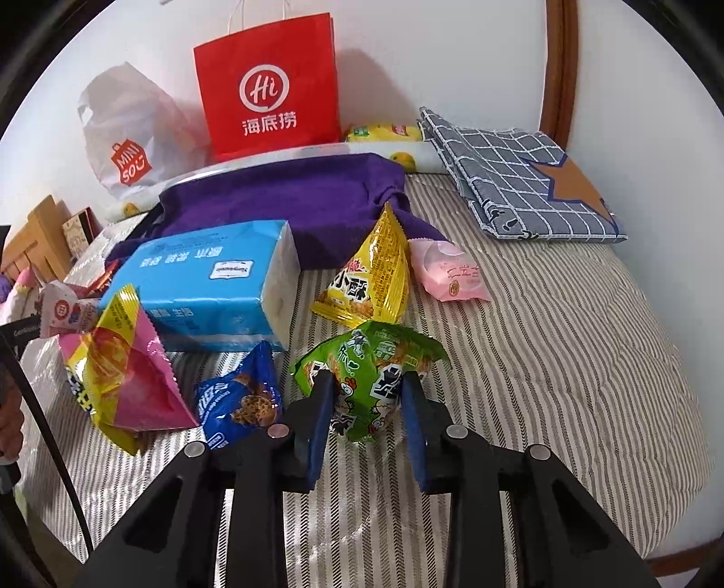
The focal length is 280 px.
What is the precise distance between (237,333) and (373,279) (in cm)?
9.2

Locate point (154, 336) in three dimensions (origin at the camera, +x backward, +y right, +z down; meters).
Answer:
(-0.137, -0.134, 0.018)

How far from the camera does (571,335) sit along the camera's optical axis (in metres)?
0.18

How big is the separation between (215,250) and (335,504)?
0.17 meters

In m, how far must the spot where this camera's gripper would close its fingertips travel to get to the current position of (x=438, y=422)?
0.05

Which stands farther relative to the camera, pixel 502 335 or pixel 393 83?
pixel 393 83

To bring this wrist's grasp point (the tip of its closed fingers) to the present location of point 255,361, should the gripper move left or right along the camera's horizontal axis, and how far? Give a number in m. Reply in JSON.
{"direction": "left", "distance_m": 0.068}

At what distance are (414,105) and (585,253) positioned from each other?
1.385 ft

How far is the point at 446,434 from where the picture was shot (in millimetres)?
73

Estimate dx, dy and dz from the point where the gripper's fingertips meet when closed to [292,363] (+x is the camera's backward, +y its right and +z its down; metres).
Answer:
(-0.045, -0.050, 0.000)

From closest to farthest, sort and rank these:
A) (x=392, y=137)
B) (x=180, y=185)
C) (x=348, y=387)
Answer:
(x=348, y=387) → (x=180, y=185) → (x=392, y=137)

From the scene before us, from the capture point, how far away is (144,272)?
15.3cm

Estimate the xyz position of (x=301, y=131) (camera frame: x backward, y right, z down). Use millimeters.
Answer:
(-369, -105, -280)

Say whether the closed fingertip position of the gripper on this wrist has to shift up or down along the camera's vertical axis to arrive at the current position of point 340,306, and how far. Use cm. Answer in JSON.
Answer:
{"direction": "up", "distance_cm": 3.7}

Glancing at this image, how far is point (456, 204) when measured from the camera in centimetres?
32.2

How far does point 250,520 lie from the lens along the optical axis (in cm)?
4.2

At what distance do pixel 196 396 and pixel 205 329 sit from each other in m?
0.04

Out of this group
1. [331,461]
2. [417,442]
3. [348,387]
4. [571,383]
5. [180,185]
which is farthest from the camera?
[180,185]

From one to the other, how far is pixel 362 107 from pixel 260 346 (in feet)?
1.67

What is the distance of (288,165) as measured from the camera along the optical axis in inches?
13.80

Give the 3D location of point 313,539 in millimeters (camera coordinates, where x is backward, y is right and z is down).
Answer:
(-102, -27, 116)

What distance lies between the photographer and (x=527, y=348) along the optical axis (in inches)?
6.98

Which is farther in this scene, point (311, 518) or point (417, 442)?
point (311, 518)

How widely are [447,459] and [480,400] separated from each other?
97 mm

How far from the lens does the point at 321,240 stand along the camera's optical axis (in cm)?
21.9

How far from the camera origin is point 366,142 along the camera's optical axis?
1.227 ft

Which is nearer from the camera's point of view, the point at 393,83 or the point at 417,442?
the point at 417,442
